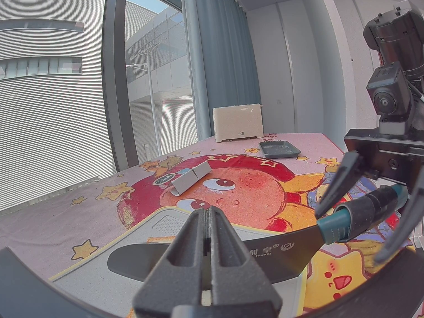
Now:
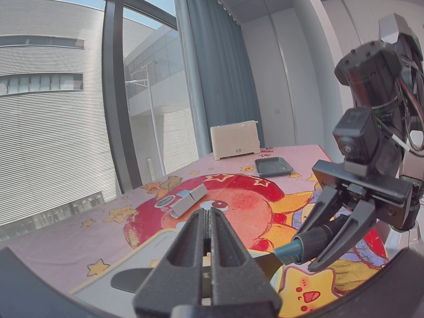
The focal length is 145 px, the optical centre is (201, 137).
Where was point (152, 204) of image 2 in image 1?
[150, 181]
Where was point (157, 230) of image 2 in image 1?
[155, 209]
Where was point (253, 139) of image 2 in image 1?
[257, 122]
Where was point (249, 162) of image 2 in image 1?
[252, 144]
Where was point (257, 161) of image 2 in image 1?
[261, 144]
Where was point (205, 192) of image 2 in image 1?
[208, 170]
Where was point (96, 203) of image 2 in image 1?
[90, 183]
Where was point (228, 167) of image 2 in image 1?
[231, 149]
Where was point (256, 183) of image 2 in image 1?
[263, 163]
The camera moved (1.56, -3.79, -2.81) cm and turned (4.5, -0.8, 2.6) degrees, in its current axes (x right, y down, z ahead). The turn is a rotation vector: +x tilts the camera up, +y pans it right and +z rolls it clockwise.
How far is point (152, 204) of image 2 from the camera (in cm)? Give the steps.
In image 1: (150, 181)
Lens distortion: too large to triangulate
Depth ≈ 33.6 cm
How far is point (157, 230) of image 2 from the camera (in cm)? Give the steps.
In image 1: (155, 209)
Lens distortion: too large to triangulate
Depth ≈ 23.1 cm
